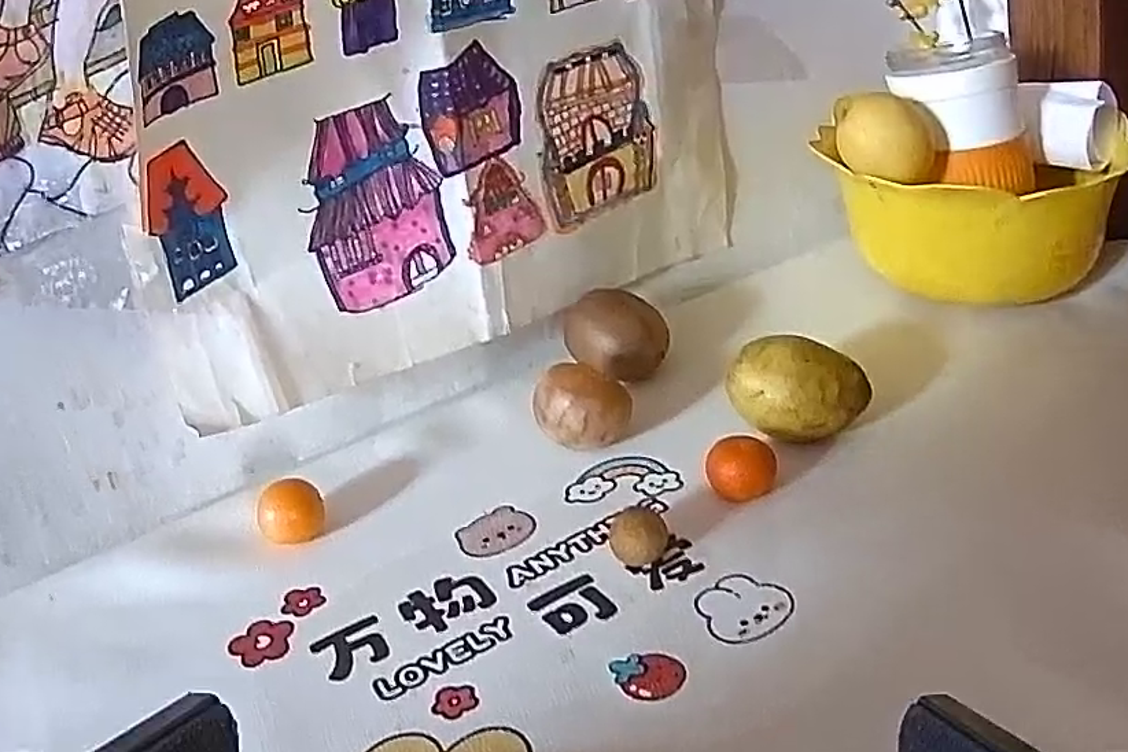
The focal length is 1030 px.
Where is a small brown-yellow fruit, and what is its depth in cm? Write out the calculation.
Location: (582, 412)
Opposite edges: (537, 385), (624, 432)
Apparent span = sqrt((624 - 537)**2 + (432 - 385)**2) = 99 px
Physical span ~ 5.1 cm
Distance from the camera = focal length * physical span / apparent span = 1030 * 5.1 / 99 = 53.1 cm
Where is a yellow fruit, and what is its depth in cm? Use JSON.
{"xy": [887, 140], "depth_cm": 54.7}
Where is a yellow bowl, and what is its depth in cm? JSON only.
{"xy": [964, 244], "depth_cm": 56.1}
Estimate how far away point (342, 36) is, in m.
0.486
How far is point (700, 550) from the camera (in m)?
0.469
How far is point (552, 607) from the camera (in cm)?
45.3
